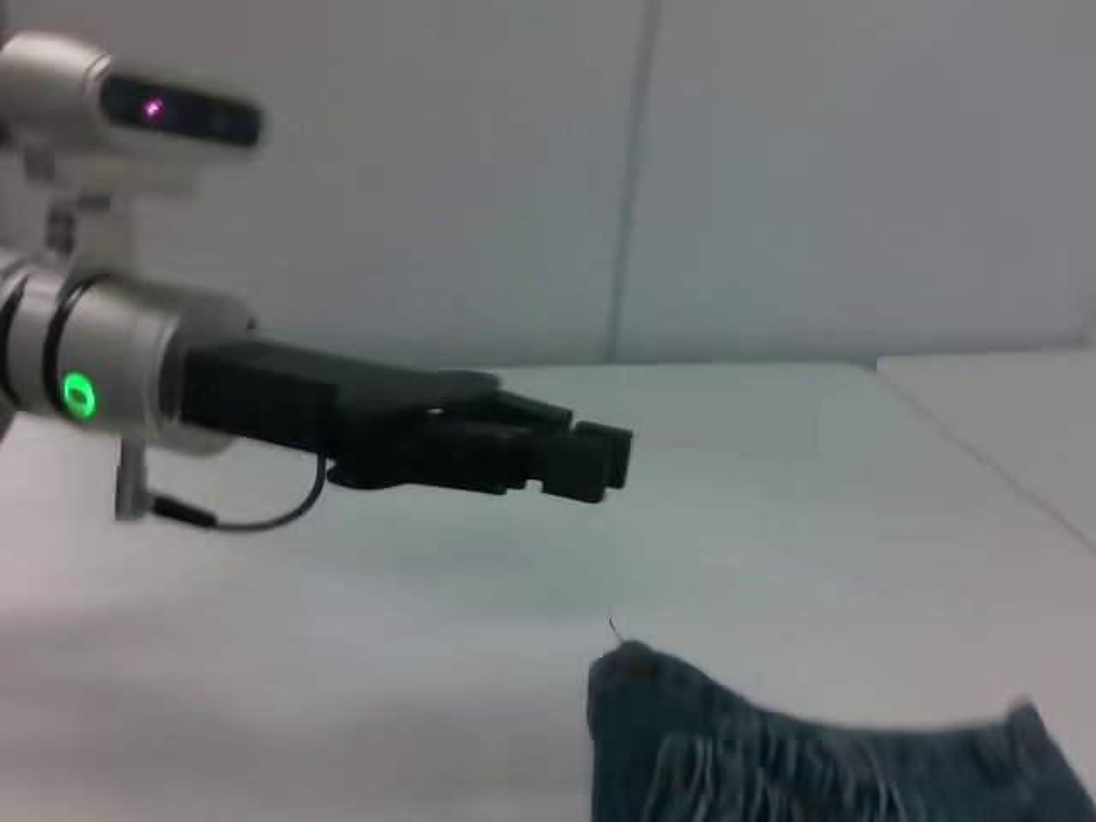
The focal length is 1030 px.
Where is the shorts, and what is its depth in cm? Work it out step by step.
Position in the image: (822, 761)
Edge pixels: (589, 731), (1047, 731)
Size in pixels = 1047 - 589 = 458 px
Real size ≈ 16.8 cm
Depth = focal length * real size / size in pixels = 1030 * 16.8 / 458 = 37.8 cm
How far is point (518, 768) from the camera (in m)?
0.38
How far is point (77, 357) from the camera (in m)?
0.33
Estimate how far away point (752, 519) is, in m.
0.55
